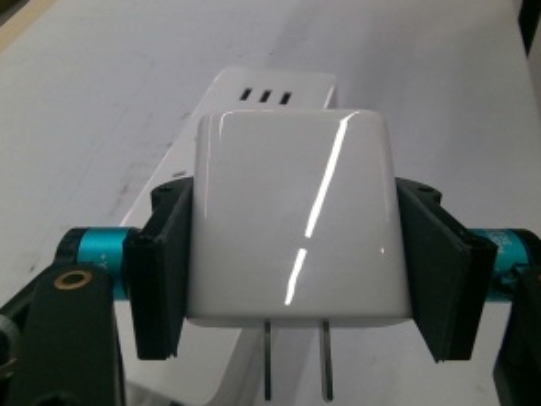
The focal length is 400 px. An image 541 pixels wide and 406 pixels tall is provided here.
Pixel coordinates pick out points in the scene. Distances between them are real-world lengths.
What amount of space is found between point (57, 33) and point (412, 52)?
0.377m

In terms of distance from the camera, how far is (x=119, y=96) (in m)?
0.342

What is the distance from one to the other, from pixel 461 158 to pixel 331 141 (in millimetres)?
186

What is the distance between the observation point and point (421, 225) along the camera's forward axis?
8.4 centimetres

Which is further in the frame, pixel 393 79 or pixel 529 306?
pixel 393 79

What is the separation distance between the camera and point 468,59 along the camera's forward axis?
0.310 metres

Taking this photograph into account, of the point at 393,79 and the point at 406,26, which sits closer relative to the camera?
the point at 393,79

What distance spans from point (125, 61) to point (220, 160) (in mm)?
332

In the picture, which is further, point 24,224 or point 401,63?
point 401,63

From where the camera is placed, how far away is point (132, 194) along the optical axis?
0.267 metres

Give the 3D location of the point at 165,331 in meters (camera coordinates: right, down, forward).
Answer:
(-0.021, 0.026, 0.078)

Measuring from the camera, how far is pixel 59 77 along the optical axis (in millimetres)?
376

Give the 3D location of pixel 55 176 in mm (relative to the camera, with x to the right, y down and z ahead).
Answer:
(-160, -20, 289)

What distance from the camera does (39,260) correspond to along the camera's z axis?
0.243m

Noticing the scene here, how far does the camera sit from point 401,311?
85 mm

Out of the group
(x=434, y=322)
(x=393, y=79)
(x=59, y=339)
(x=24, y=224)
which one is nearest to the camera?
(x=59, y=339)

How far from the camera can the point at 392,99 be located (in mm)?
293

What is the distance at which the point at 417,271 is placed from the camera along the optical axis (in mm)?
85

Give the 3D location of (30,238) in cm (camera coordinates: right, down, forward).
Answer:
(-15.9, 2.4, 25.5)

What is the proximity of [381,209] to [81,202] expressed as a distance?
237mm

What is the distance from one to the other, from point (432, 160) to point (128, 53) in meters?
0.300

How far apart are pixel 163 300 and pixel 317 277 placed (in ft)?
0.109

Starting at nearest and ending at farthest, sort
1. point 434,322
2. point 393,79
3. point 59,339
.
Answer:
point 59,339, point 434,322, point 393,79
